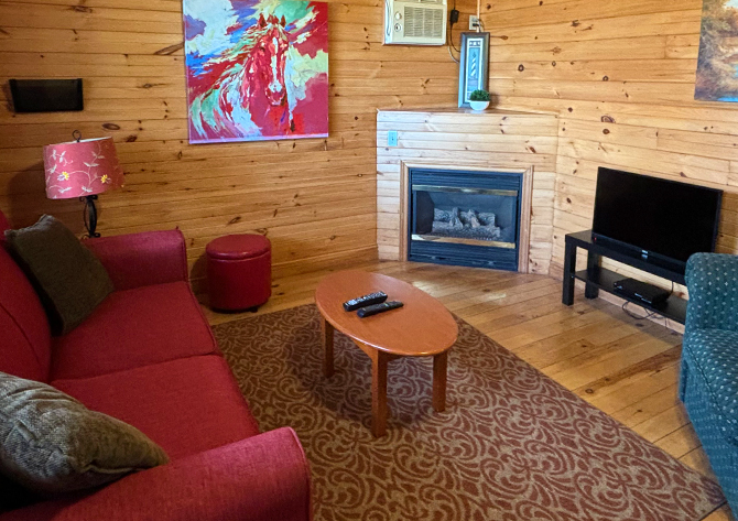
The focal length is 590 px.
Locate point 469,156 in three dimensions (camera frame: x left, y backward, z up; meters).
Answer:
(-0.71, -4.25, 0.74)

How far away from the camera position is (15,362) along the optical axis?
1.64m

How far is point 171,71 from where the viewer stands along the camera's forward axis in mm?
3429

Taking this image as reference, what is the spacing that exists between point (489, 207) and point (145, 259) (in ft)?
8.42

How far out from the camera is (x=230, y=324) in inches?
135

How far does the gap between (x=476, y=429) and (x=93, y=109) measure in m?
2.65

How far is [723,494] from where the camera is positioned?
2179 mm

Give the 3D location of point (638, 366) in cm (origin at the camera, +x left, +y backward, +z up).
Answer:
(-133, -306, -52)

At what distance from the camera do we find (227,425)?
5.56ft

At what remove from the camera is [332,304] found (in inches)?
104

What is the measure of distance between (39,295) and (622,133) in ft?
10.6

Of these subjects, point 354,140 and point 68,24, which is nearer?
point 68,24

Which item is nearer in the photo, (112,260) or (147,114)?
(112,260)

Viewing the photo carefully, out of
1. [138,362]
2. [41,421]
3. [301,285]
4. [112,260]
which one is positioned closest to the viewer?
[41,421]

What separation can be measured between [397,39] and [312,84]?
28.4 inches

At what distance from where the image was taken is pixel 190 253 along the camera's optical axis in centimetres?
379

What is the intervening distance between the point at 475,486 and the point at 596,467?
0.48 metres

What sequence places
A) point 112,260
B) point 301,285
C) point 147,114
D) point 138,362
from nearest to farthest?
1. point 138,362
2. point 112,260
3. point 147,114
4. point 301,285

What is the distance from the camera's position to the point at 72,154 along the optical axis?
8.93ft

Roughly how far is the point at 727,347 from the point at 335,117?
2.77m

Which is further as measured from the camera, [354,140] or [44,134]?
[354,140]

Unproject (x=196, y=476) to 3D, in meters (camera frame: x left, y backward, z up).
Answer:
(0.34, -1.18, -0.43)

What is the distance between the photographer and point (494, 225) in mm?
4392
